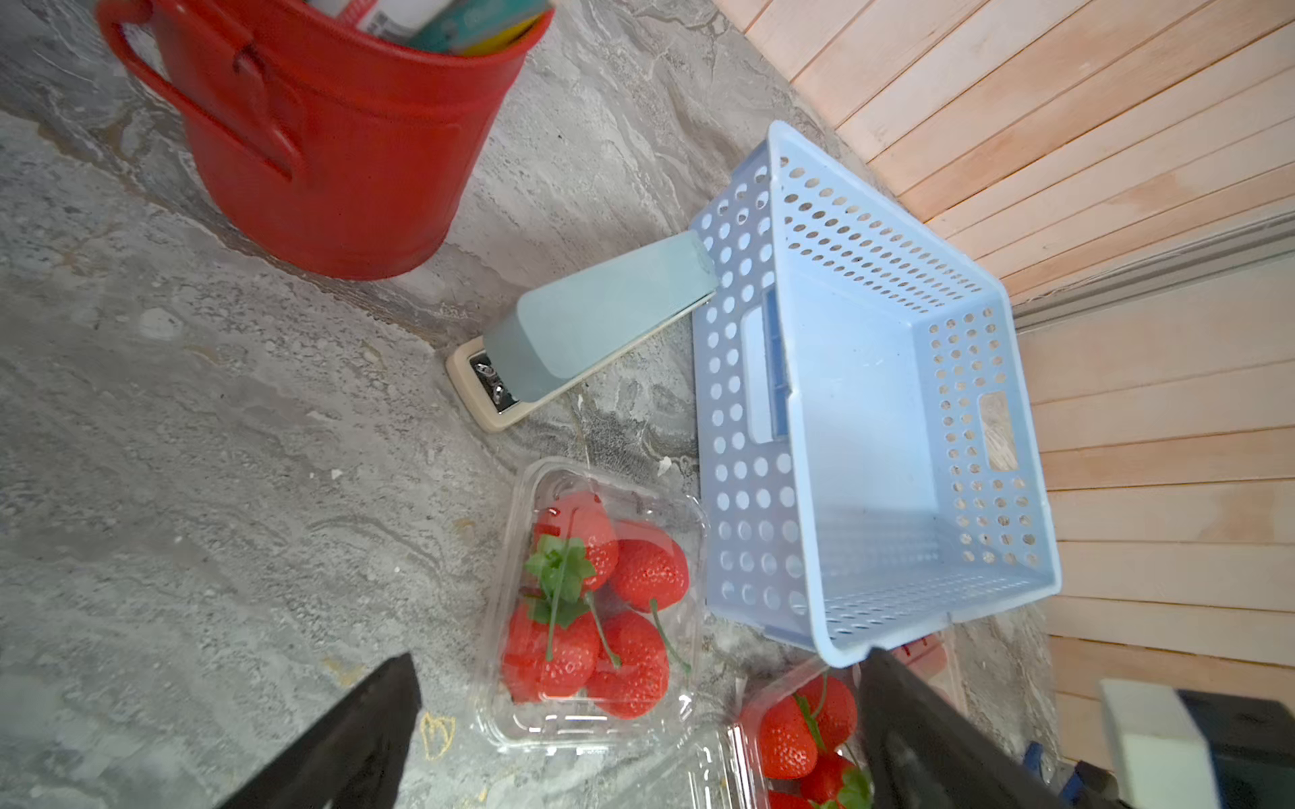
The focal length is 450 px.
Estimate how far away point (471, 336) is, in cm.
21.1
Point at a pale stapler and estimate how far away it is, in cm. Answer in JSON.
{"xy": [595, 321], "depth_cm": 17.7}
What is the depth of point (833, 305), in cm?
39.3
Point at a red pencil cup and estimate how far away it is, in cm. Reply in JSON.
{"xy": [328, 161], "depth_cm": 12.3}
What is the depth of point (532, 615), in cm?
16.7
